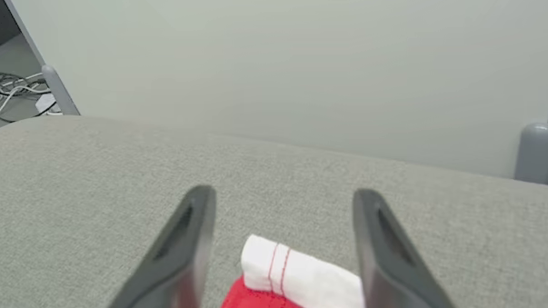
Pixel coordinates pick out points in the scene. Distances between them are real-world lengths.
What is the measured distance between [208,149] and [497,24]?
1.116ft

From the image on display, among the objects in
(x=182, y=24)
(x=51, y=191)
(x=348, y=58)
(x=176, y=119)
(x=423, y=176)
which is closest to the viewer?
(x=423, y=176)

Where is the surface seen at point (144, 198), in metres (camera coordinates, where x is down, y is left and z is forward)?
(0.035, 0.101, 0.350)

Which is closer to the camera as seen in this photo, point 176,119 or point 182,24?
point 182,24

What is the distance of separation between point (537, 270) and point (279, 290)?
160mm

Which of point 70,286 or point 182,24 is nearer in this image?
point 70,286

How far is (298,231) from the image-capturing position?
29.0 centimetres

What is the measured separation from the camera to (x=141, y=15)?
76.2 centimetres

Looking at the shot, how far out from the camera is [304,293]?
0.520ft

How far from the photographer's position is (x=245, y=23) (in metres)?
0.656

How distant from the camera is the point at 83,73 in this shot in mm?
964

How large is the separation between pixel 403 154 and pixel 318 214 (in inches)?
14.88

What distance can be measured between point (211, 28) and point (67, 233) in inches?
17.78

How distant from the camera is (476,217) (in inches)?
10.95

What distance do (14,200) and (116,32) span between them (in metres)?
0.513

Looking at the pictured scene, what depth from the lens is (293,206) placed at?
31.4 centimetres

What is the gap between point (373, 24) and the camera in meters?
0.555

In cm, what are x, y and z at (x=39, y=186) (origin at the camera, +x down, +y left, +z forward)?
(2.9, 20.6, 39.4)

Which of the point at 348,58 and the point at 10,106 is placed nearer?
the point at 348,58

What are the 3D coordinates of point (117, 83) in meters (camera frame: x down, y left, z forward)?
(-0.144, 0.317, 0.918)

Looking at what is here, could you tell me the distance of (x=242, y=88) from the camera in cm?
73.9

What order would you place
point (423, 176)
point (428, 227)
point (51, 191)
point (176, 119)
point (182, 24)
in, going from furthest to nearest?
point (176, 119), point (182, 24), point (51, 191), point (423, 176), point (428, 227)

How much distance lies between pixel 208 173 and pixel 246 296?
0.207 meters
